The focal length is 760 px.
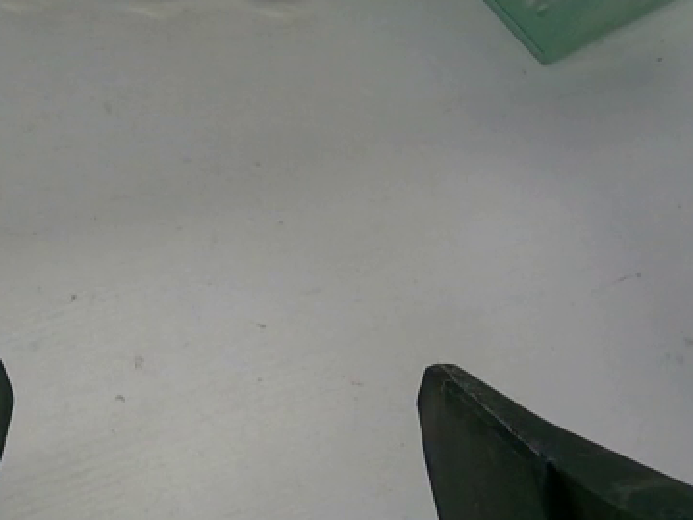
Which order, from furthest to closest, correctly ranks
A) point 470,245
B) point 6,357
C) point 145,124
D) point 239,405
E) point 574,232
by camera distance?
point 574,232
point 470,245
point 145,124
point 239,405
point 6,357

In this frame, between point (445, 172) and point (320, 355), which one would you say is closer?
point (320, 355)

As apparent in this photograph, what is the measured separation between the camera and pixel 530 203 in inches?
19.22

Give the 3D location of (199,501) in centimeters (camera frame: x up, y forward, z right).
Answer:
(-10.9, 33.1, -6.6)

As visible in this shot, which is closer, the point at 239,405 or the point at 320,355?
the point at 239,405

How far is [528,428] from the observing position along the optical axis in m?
0.11

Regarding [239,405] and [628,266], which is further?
[628,266]

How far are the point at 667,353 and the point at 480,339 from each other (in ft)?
0.40

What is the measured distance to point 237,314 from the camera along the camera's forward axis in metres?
0.38

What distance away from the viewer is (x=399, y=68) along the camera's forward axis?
0.50 meters

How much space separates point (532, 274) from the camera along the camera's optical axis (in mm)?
461

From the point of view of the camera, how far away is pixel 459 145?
0.49 m

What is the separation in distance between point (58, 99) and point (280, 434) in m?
0.22

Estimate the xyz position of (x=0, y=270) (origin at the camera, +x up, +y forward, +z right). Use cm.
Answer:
(-0.5, 34.5, -16.6)

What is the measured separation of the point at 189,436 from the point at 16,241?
128 millimetres

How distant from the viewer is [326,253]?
16.41 inches

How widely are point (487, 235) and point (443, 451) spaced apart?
0.34m

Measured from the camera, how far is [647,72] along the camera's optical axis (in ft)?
1.94

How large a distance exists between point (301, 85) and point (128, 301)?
18.2 cm

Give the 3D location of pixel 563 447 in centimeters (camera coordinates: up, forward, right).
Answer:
(-2.5, 10.2, 2.8)

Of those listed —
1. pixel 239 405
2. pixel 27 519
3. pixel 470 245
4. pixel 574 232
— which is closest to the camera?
pixel 27 519

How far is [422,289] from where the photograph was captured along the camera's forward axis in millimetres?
429

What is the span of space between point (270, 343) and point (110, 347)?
0.08m
